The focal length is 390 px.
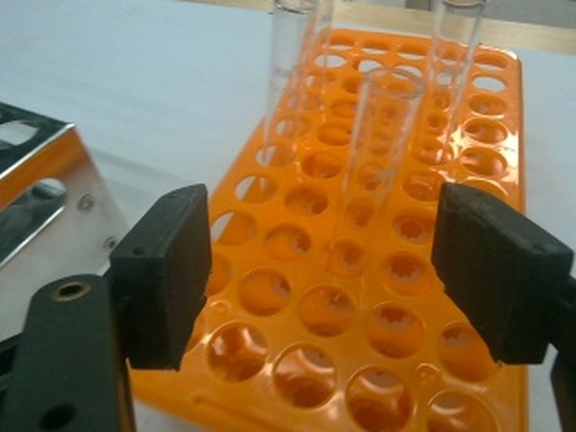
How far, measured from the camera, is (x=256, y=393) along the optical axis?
4.54 inches

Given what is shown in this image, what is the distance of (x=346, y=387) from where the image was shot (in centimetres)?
11.5

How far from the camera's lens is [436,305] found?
0.130 m

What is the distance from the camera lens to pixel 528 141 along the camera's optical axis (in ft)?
0.832

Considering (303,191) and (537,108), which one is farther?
(537,108)

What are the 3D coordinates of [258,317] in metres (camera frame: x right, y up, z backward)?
(-0.010, -0.034, -0.130)

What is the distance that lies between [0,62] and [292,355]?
0.397 m

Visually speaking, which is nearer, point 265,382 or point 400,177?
point 265,382

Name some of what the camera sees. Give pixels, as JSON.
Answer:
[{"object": "glass tube", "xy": [378, 126]}]

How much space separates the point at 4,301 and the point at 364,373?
0.146 metres

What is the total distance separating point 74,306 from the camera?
2.53 inches

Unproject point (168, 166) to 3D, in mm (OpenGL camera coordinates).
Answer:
(-77, 32, -253)

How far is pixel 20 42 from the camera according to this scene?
38.1 cm

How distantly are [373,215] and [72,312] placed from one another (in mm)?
118

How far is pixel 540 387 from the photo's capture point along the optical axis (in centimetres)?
15.6

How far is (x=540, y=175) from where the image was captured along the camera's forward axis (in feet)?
0.766

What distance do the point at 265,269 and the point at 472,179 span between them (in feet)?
0.315

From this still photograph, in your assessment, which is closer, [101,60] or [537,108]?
[537,108]
